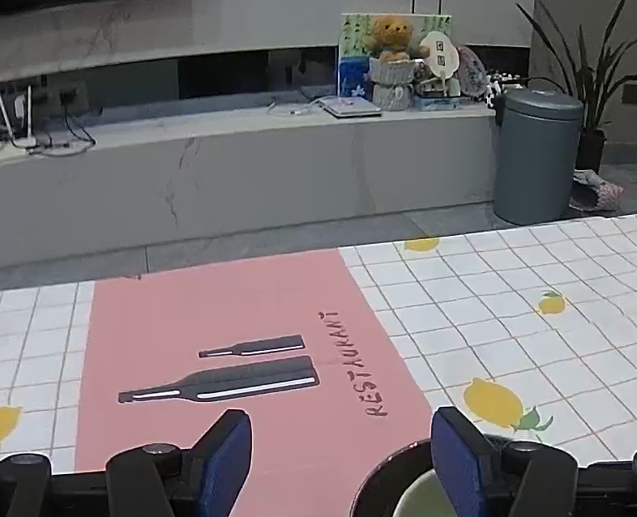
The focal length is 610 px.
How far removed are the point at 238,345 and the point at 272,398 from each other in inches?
3.34

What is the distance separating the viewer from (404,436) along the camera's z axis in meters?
0.46

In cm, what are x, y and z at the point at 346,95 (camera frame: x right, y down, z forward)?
(8.7, -52.5, 189.8)

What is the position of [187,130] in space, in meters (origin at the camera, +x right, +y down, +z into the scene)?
(-0.365, -0.358, 1.636)

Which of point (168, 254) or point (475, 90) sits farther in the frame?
point (475, 90)

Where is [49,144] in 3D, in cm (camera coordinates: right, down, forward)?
(-74.9, -31.9, 154.4)

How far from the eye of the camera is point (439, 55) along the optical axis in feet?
6.05

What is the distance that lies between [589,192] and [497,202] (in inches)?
12.21

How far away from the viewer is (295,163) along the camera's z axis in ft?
5.57

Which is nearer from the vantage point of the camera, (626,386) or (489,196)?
(626,386)

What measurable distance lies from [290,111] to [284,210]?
0.31 metres

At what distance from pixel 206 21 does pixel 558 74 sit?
4.117 feet

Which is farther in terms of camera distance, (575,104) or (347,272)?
(575,104)

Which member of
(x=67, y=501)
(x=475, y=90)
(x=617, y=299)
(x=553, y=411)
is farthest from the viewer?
(x=475, y=90)

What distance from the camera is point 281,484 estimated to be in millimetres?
414

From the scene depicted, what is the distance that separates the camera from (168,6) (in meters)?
1.63

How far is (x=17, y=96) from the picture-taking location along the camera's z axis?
156.9 cm

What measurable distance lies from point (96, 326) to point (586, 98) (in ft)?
6.19

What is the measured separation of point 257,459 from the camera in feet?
1.43

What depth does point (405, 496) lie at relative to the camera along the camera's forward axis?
259mm

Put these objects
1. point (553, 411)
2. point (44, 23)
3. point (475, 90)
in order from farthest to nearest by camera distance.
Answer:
point (475, 90), point (44, 23), point (553, 411)

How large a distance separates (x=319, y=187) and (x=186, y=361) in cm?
124.8

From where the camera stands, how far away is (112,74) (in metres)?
1.70
